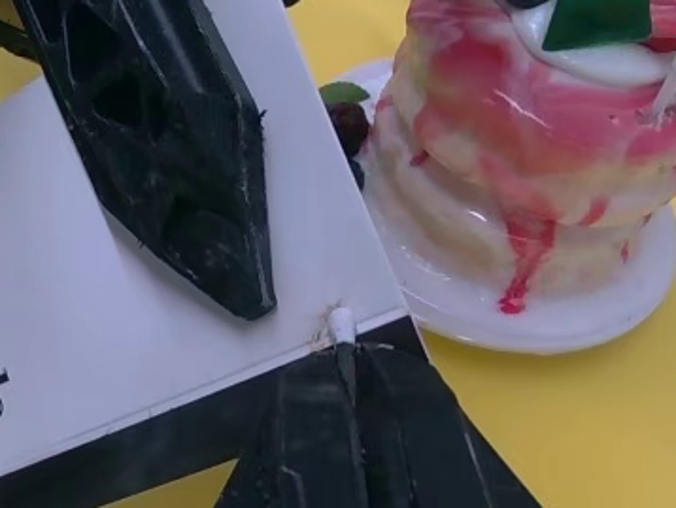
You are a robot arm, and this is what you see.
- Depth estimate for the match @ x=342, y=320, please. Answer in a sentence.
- I'd say 10.2cm.
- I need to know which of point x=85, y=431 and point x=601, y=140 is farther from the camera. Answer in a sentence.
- Point x=601, y=140 is the more distant one.
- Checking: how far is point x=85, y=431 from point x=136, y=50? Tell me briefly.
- Straight line: 5.8cm.
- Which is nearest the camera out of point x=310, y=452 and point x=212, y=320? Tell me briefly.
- Looks like point x=310, y=452.
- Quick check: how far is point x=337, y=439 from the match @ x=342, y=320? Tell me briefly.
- ~3.1cm
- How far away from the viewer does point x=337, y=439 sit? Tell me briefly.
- Roughly 7.2cm from the viewpoint.
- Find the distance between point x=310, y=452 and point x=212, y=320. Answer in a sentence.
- It's about 4.3cm.
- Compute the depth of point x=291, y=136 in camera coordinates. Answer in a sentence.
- It's 11.2cm away.
